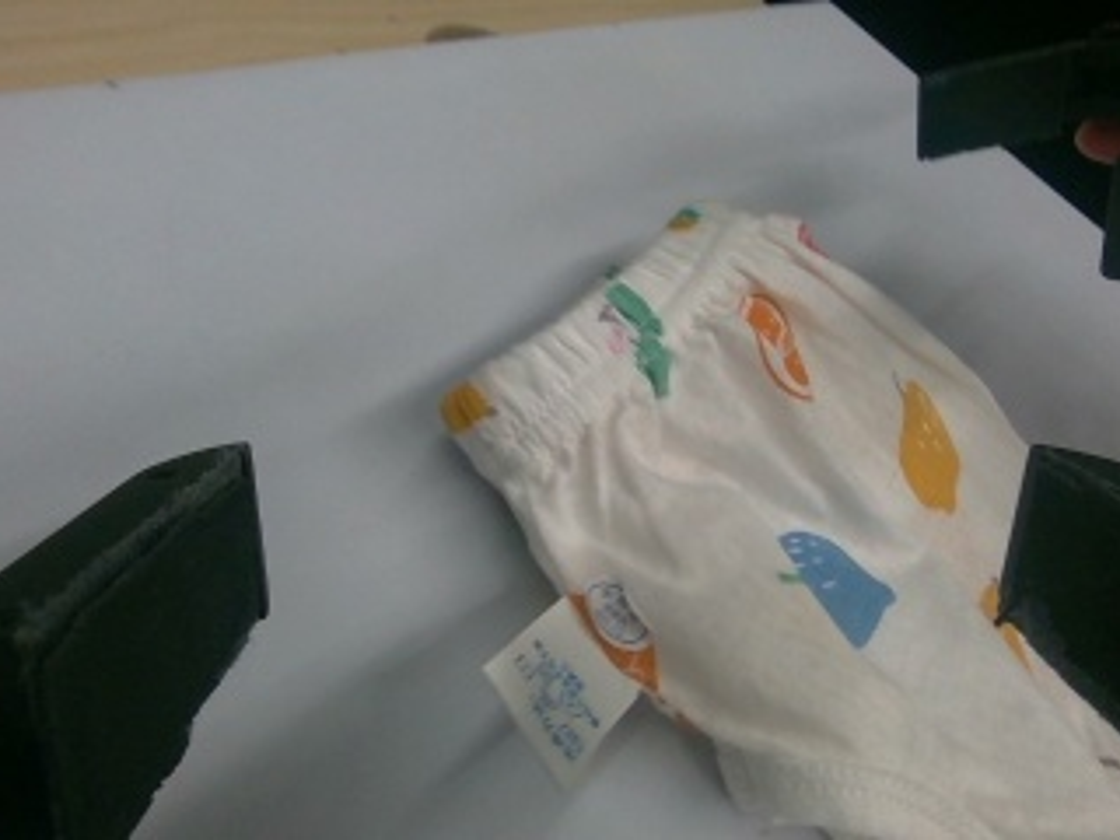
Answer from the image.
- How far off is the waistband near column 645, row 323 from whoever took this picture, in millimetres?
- approx. 156 millimetres
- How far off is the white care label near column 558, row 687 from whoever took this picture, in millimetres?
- approx. 127 millimetres
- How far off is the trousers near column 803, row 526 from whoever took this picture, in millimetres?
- approx. 161 millimetres
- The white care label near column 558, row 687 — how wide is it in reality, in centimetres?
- approx. 2.0 centimetres
